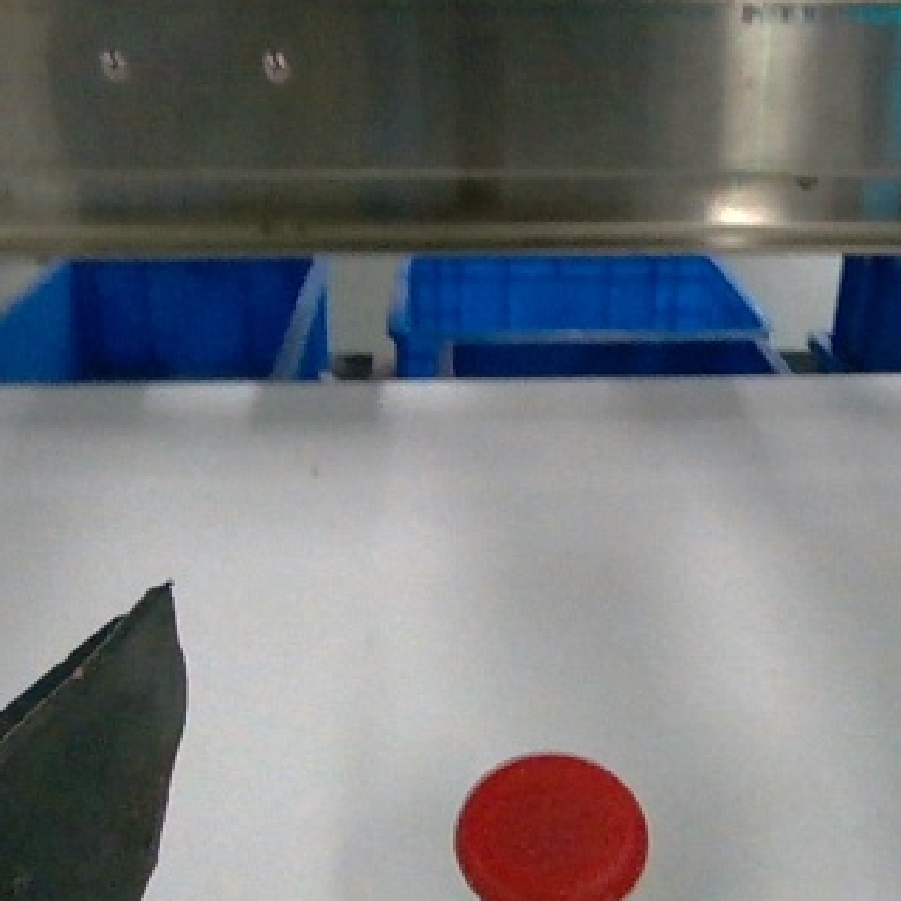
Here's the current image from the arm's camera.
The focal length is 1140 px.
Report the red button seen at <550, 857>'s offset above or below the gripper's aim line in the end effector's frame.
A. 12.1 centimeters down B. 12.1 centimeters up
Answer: A.
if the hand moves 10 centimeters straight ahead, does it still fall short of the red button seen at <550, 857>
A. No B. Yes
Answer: A.
